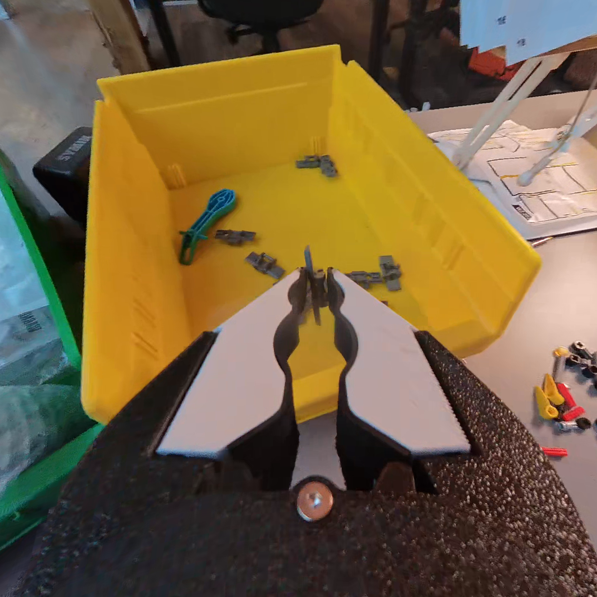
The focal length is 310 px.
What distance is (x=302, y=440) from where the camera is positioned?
20.4 cm

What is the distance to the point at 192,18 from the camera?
8.436 feet

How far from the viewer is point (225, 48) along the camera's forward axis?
2.216m

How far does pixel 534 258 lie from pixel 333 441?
0.160 metres

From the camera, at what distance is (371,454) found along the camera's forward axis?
0.069m

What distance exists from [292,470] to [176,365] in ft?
0.476

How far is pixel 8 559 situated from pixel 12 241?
0.639 ft

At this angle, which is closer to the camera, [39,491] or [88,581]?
[88,581]

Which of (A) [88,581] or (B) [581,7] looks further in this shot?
(B) [581,7]

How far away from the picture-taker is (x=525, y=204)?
282 millimetres

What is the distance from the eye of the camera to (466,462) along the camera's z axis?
2.32 inches

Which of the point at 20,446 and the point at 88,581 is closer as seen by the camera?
the point at 88,581

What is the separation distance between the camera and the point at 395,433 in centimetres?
6.5

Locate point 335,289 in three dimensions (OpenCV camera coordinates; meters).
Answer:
(0.016, -0.004, 0.124)

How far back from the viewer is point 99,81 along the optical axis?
27.0 cm

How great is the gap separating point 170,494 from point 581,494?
0.796 ft

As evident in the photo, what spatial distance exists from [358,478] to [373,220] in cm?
21.9

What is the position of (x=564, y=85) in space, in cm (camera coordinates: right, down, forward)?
(157.1, -124.9, 171.2)

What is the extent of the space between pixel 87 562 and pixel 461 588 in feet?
0.182

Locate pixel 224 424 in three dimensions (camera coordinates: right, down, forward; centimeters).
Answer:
(-1.6, 2.8, 7.0)

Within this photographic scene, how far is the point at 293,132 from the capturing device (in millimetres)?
339
